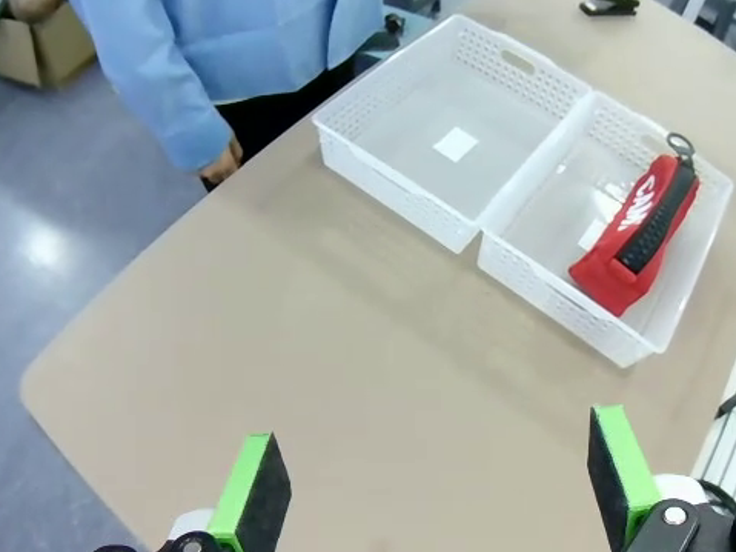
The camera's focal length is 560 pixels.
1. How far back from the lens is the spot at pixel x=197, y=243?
The spot at pixel x=197, y=243 sits about 581mm away.
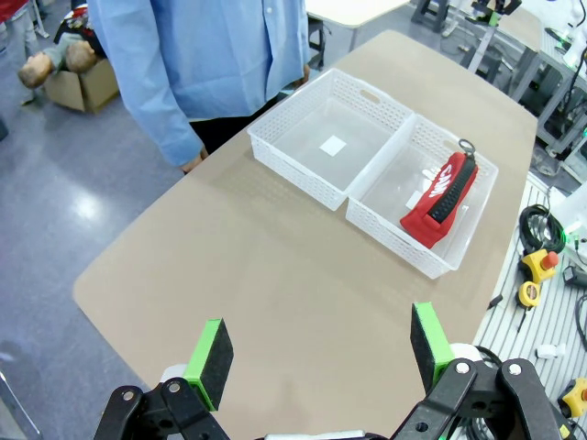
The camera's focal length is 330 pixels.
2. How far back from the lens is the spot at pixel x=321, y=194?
The spot at pixel x=321, y=194 sits about 577mm away.
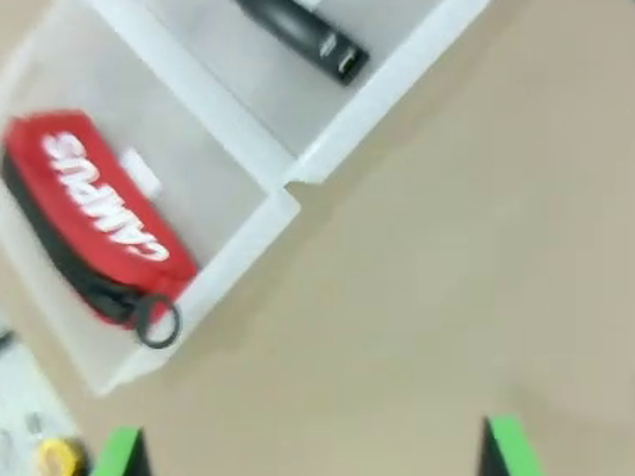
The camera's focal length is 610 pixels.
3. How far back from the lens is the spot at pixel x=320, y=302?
The spot at pixel x=320, y=302 sits about 460mm away.
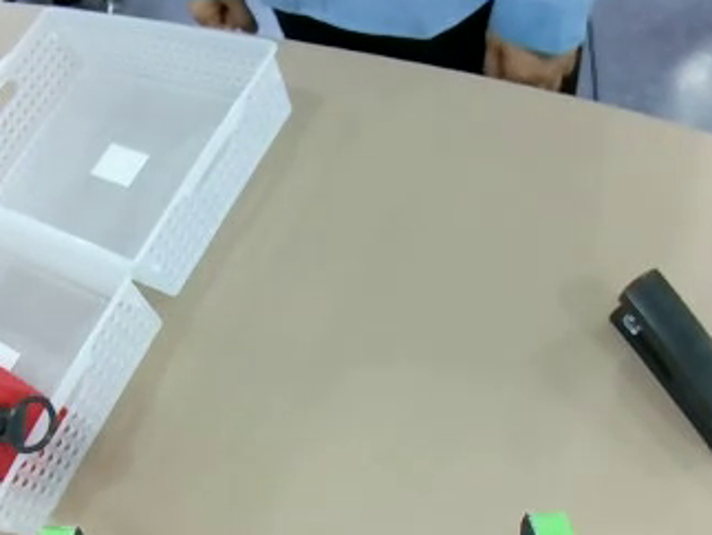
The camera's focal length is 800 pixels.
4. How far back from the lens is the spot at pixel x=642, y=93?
The spot at pixel x=642, y=93 sits about 1682mm away.
